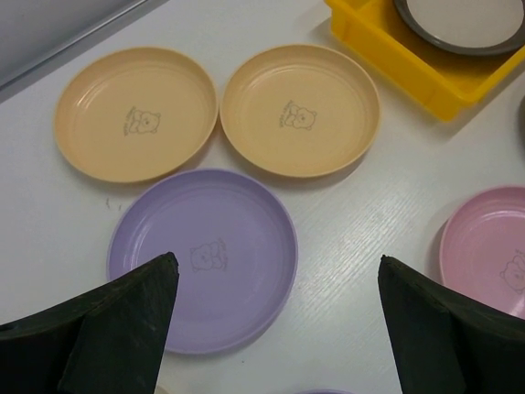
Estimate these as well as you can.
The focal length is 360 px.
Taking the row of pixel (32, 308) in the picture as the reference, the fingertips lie above it.
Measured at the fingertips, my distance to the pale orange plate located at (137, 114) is 395 mm.
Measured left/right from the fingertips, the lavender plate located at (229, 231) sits 67 mm to the left.
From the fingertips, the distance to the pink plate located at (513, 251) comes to 361 mm.
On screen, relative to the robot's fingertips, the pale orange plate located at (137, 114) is higher.
